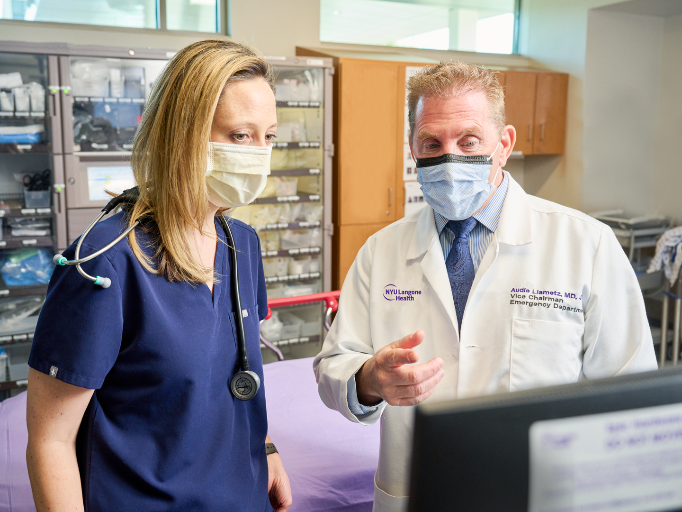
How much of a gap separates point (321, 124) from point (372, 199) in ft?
2.38

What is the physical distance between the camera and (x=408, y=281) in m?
1.36

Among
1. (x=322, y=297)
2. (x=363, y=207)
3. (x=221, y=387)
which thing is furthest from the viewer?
(x=363, y=207)

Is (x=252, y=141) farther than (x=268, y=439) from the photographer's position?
No

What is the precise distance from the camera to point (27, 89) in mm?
3498

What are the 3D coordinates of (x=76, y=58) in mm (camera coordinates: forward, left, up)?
(3649, 1713, 1278)

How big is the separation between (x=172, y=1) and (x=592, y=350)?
441 centimetres

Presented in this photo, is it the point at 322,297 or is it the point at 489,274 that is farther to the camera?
the point at 322,297

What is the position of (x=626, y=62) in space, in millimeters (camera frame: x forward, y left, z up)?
(5404, -2751, 1860)

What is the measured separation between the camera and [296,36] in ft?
15.6

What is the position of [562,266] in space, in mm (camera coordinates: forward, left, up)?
(1236, -488, -22)

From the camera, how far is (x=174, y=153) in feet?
3.71

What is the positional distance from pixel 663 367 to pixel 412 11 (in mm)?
5603

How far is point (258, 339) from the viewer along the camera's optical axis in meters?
1.31

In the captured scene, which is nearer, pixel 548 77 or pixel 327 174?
pixel 327 174

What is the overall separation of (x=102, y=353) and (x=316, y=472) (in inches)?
45.5

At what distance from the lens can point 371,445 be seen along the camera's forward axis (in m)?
2.09

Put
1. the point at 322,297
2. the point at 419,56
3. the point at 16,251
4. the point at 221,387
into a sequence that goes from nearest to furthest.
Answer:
the point at 221,387, the point at 322,297, the point at 16,251, the point at 419,56

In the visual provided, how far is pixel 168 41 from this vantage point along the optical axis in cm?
443

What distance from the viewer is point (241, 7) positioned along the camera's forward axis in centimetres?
453

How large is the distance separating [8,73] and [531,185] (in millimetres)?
4831

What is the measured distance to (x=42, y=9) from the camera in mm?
4097

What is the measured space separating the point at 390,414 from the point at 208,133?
763 mm
